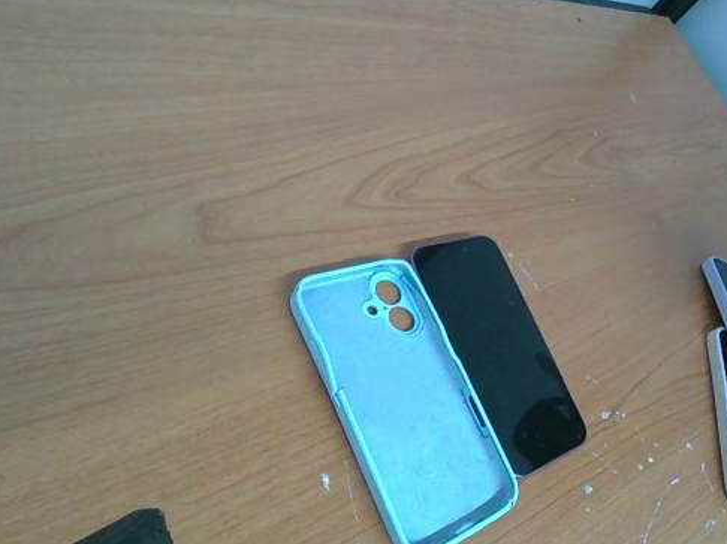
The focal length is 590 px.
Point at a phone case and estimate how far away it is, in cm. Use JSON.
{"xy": [434, 464], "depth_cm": 30.0}
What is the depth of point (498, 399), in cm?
33.4
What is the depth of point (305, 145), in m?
0.349
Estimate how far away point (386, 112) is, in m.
0.398
